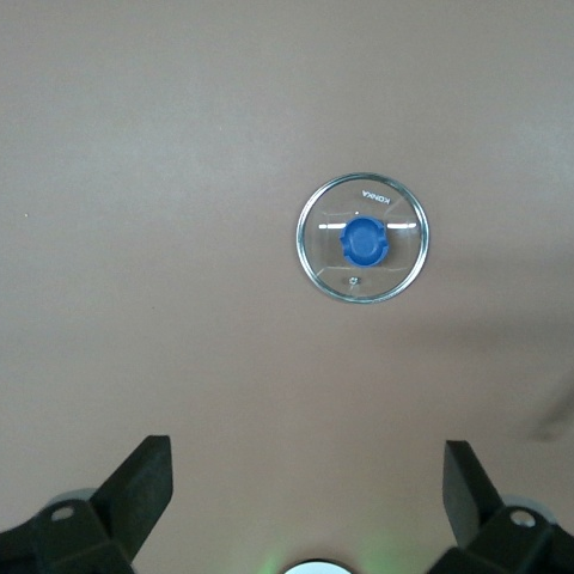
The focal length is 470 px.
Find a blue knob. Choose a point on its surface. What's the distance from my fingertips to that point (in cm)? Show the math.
Where the fingertips would meet: at (308, 467), depth ~ 16.4 cm
Blue knob: at (364, 233), depth ~ 55.8 cm
Forward = object depth - fingertip depth = 55.8 - 16.4 = 39.4 cm
Right of the fingertips ~ 4.2 cm
Down from the fingertips ~ -13.2 cm
Total distance = sqrt(forward**2 + right**2 + down**2) = sqrt(39.4**2 + 4.2**2 + (-13.2)**2) = 41.8 cm
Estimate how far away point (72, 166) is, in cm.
60.1
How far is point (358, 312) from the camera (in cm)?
63.3
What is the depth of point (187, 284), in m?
0.629
